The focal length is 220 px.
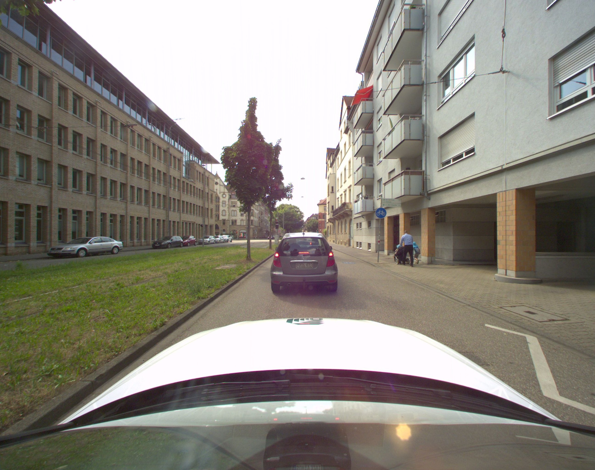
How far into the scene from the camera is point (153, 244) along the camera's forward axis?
24.5 meters

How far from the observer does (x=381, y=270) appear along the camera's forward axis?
990 centimetres

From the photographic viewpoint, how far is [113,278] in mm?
7446

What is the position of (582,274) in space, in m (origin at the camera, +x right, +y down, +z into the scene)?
(8.44, 1.22, 6.69)

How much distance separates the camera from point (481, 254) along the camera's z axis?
11200 mm

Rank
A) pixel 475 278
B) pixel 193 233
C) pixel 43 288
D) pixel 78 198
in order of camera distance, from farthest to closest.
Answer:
pixel 193 233, pixel 78 198, pixel 475 278, pixel 43 288

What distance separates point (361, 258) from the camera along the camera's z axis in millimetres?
14841

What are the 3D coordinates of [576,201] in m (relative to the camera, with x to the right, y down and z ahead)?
(12.77, -1.47, 10.32)

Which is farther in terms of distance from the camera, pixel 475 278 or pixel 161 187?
pixel 161 187

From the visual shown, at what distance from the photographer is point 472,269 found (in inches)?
341

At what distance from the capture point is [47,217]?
17.4 m

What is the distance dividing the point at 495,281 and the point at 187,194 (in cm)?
4205

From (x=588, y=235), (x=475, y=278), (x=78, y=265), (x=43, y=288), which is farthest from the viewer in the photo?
(x=588, y=235)

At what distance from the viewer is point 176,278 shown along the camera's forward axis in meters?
7.27

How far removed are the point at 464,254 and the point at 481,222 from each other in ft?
5.84

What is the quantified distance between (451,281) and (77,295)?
33.6 feet

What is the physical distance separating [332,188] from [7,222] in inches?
1468

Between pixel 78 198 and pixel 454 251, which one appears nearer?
pixel 454 251

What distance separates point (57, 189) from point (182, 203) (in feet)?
64.8

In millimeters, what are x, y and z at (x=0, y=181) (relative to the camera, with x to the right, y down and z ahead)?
(-19739, -3377, 14585)

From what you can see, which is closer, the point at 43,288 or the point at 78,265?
the point at 43,288

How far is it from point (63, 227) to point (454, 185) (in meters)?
28.2

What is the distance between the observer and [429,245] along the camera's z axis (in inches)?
439
